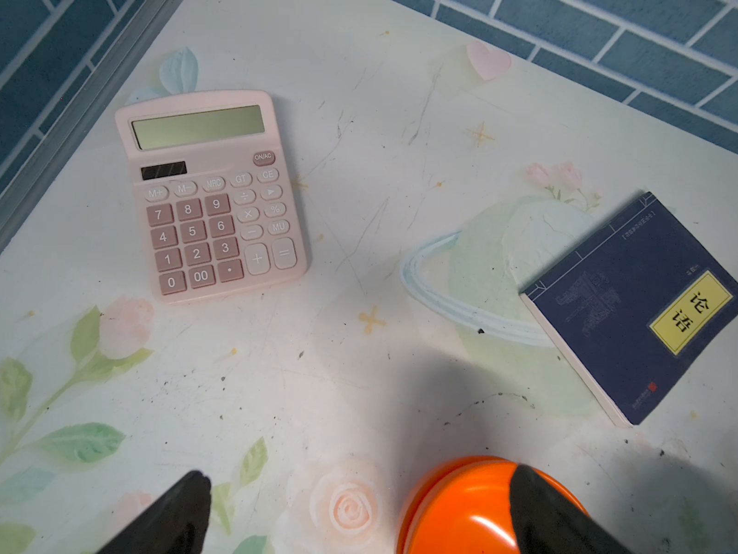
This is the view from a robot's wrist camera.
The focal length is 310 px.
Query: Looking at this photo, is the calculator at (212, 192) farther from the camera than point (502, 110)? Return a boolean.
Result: false
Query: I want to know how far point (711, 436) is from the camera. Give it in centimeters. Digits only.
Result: 27.7
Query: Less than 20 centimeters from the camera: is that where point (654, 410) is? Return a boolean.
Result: false
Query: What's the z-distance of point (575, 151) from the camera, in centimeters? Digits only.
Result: 34.0
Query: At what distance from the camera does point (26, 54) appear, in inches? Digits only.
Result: 10.7
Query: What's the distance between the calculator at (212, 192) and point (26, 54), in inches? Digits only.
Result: 8.6
